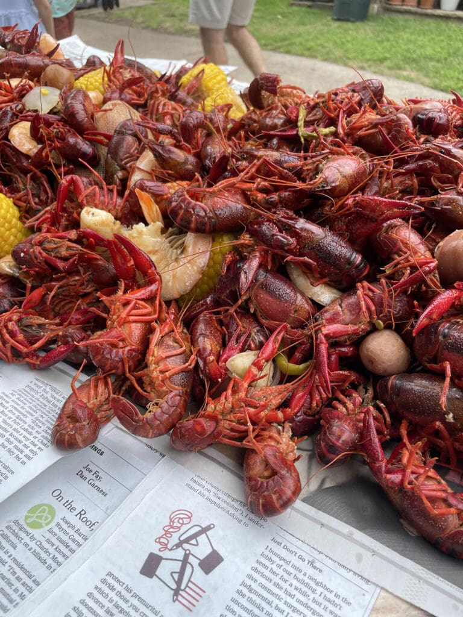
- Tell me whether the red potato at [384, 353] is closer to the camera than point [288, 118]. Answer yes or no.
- Yes.
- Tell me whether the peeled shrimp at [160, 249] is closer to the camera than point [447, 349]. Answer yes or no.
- No.
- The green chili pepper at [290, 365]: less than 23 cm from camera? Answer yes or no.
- No.
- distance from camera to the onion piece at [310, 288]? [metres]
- 0.376 m.
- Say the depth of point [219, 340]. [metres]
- 0.387 m.
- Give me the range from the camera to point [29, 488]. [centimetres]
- 34.5 cm.
